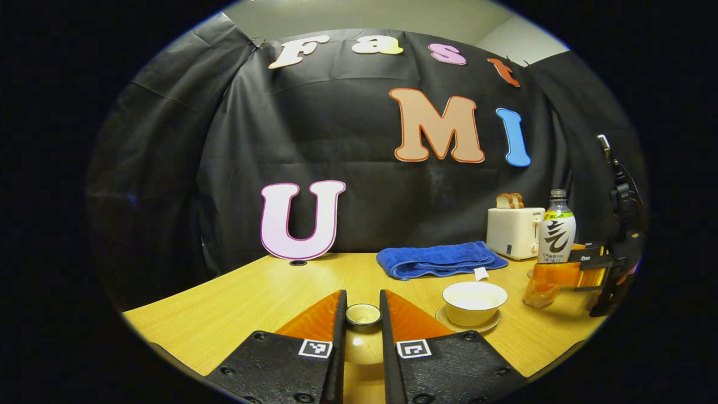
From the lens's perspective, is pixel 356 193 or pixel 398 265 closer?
pixel 398 265

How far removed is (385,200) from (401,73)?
0.618 meters

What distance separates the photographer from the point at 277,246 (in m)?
0.617

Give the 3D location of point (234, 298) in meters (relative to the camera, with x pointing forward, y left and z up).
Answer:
(0.260, 0.237, -0.204)

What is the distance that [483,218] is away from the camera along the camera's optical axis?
0.651m

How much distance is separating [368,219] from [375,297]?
1.282 ft

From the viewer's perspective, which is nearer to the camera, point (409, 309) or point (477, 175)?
point (409, 309)

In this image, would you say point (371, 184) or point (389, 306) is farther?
point (371, 184)

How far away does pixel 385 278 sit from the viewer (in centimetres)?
43.2

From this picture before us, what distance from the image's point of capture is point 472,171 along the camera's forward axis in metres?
0.643

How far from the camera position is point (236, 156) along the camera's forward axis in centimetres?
62.9

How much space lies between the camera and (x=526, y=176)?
623 millimetres

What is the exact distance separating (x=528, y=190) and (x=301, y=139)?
1.025 metres

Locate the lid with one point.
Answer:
(363, 315)

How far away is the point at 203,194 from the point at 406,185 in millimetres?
774

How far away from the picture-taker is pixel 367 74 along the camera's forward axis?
24.67 inches

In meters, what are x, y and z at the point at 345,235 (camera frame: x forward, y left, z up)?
(0.702, 0.051, -0.142)

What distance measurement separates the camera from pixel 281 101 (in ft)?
2.212
